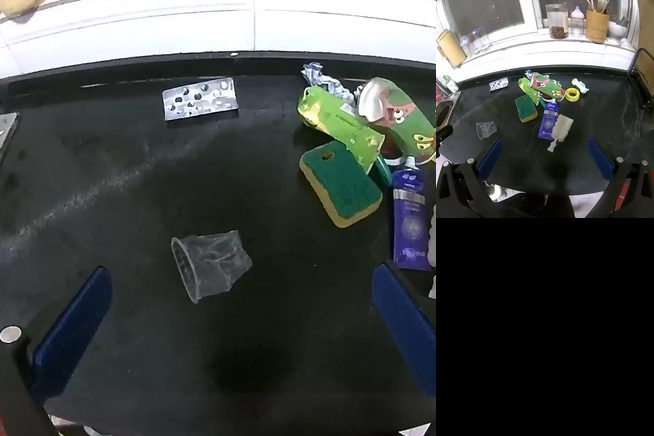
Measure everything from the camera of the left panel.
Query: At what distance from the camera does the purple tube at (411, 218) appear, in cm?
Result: 35.5 cm
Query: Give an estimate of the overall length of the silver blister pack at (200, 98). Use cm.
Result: 11.4 cm
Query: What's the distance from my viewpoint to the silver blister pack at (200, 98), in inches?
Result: 19.1 in
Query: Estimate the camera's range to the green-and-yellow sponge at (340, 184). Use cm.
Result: 36.7 cm
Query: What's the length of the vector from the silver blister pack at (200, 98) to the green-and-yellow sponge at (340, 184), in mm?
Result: 250 mm
